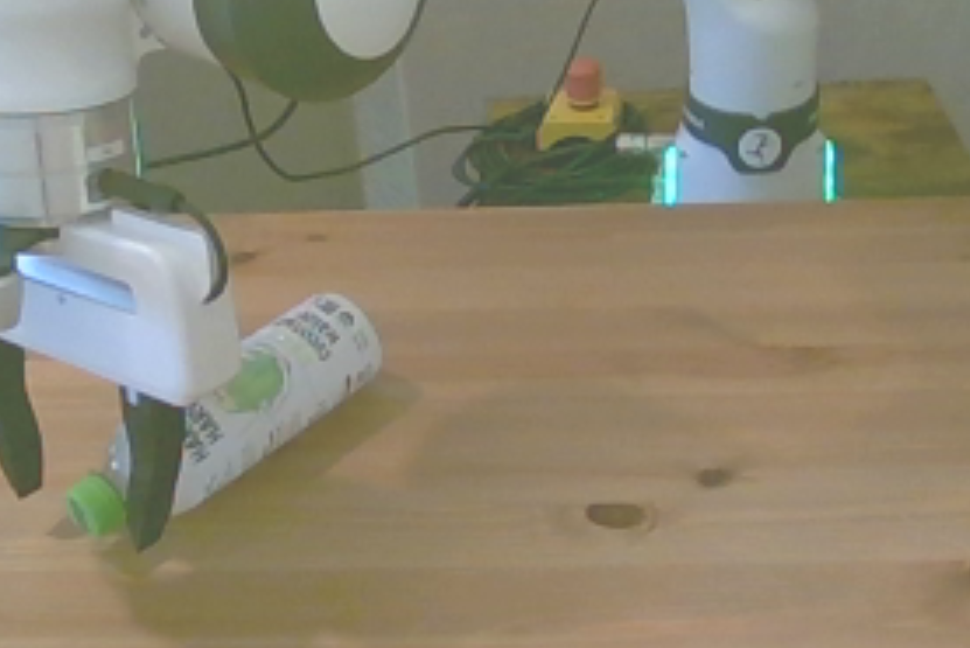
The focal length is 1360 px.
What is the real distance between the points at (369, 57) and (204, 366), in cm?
15.3
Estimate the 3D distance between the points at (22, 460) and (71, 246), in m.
0.17
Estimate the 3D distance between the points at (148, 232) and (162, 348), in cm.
5.0
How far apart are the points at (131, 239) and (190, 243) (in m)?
0.03
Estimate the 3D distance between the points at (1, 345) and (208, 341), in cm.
14.7
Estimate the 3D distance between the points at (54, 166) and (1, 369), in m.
0.15
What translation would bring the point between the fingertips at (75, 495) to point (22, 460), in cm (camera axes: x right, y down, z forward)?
-3.3, -1.6, 1.5
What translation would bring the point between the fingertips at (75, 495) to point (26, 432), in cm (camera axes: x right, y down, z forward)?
-3.0, -3.1, 1.2
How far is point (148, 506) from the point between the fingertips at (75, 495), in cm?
5.2
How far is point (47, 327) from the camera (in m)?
0.63
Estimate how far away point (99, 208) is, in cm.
60.2
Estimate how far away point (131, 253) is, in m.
0.58
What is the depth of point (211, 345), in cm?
60.0
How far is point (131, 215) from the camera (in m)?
0.59
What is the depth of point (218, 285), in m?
0.60
